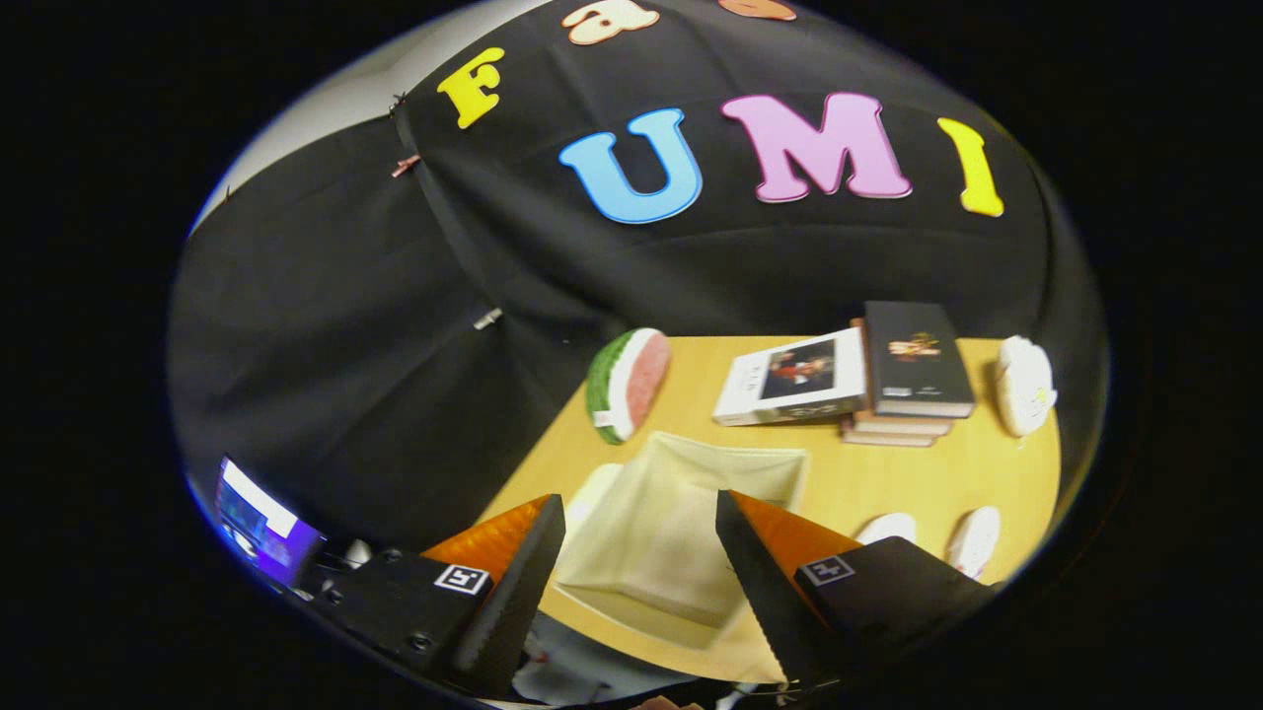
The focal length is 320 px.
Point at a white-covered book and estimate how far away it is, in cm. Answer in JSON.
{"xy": [794, 378], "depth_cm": 48.9}
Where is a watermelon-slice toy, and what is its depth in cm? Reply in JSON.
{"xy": [628, 384], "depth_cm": 58.9}
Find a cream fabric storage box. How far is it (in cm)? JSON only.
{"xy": [735, 456], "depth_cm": 33.0}
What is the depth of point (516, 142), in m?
0.609
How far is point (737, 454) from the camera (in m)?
0.328
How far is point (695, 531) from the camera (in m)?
0.406
